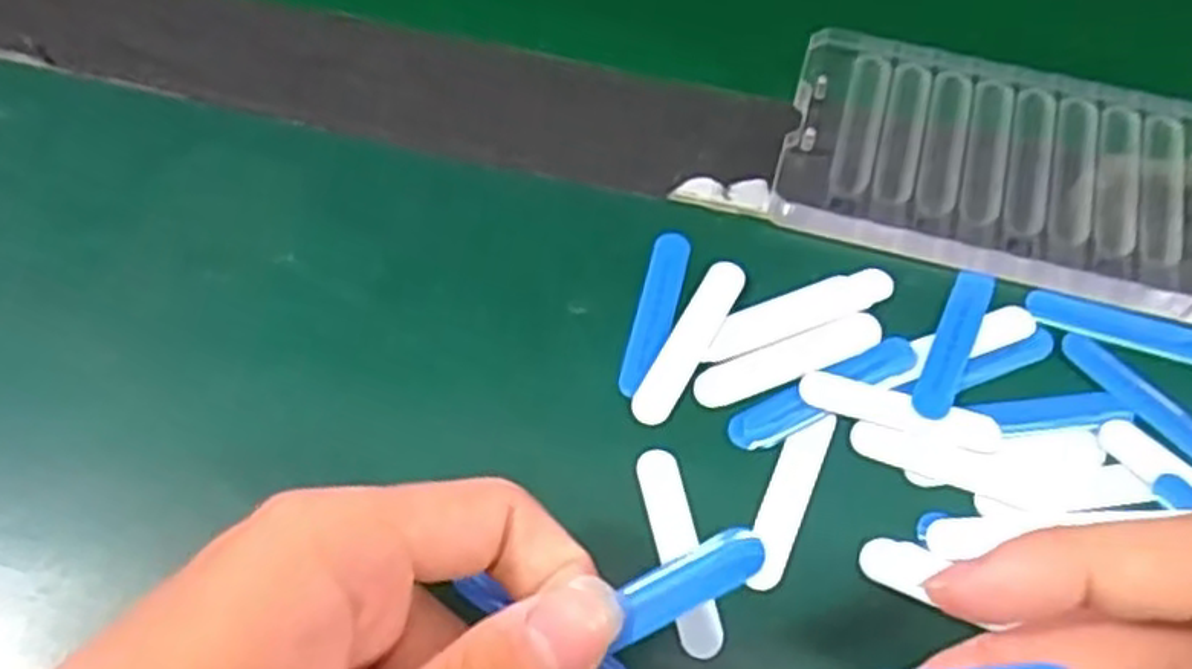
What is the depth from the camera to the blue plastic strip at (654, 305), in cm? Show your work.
Edge pixels: (675, 232), (630, 398)
Physical size across the line of sight ≈ 4.7 cm
Size in pixels = sqrt((675 - 630)^2 + (398 - 232)^2) = 172 px
Focal length ≈ 970 px
Distance from the camera = focal length * physical size / size in pixels = 970 * 4.7 / 172 = 26.5 cm
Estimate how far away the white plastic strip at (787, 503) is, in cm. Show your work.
Edge pixels: (821, 419), (759, 591)
Physical size across the line of sight ≈ 4.5 cm
Size in pixels = sqrt((821 - 759)^2 + (591 - 419)^2) = 183 px
Distance from the camera = focal length * physical size / size in pixels = 970 * 4.5 / 183 = 23.9 cm
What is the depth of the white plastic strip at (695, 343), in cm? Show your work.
Edge pixels: (735, 264), (641, 423)
Physical size across the line of sight ≈ 4.9 cm
Size in pixels = sqrt((735 - 641)^2 + (423 - 264)^2) = 185 px
Distance from the camera = focal length * physical size / size in pixels = 970 * 4.9 / 185 = 25.7 cm
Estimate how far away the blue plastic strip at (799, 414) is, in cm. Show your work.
Edge pixels: (731, 442), (911, 347)
Physical size across the line of sight ≈ 5.3 cm
Size in pixels = sqrt((911 - 731)^2 + (442 - 347)^2) = 204 px
Distance from the camera = focal length * physical size / size in pixels = 970 * 5.3 / 204 = 25.2 cm
